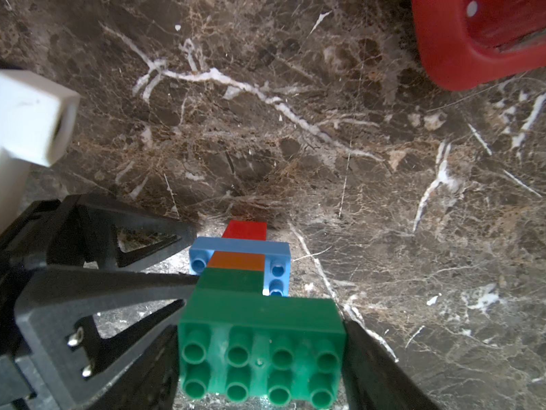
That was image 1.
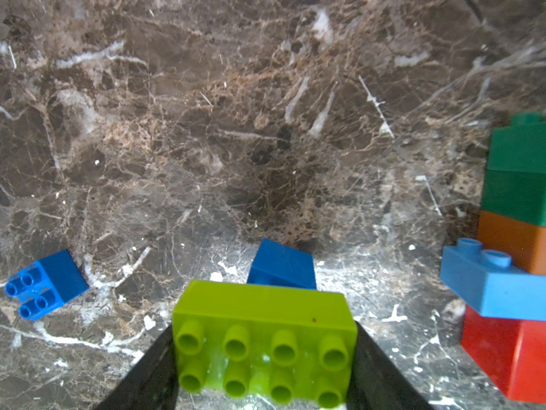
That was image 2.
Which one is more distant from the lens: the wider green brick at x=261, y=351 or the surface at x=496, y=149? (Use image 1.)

the surface at x=496, y=149

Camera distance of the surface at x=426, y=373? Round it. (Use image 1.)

roughly 0.24 metres

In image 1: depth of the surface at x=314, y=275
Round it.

roughly 0.21 metres

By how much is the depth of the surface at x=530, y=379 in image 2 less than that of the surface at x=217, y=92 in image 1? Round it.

0.07 metres

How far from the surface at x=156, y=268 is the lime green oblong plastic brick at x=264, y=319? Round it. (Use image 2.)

roughly 0.11 metres

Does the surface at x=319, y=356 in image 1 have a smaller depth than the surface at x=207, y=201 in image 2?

yes

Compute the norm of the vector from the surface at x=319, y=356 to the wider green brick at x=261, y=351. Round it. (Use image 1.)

roughly 0.02 metres

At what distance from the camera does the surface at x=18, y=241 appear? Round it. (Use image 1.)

roughly 0.11 metres

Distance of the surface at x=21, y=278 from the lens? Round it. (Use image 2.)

roughly 0.14 metres

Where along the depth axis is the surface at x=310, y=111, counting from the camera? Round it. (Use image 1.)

roughly 0.18 metres

